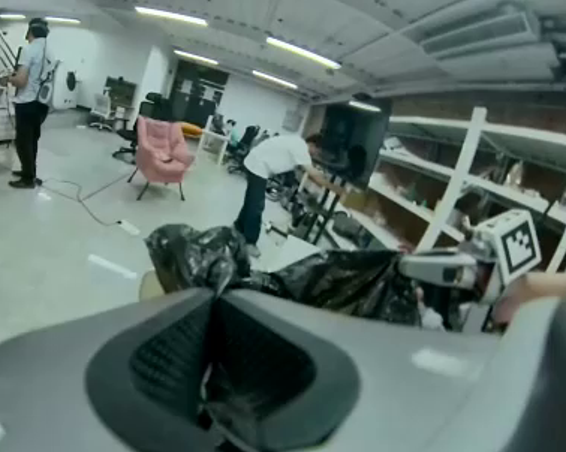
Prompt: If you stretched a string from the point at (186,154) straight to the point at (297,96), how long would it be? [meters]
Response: 3.549 m

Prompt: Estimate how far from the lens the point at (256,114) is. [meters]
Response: 4.786 m

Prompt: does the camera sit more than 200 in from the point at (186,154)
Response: no

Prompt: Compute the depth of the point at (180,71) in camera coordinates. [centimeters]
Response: 389.1 cm

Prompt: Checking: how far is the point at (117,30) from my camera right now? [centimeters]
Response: 272.0 cm

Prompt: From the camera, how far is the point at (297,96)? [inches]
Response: 189.5 in

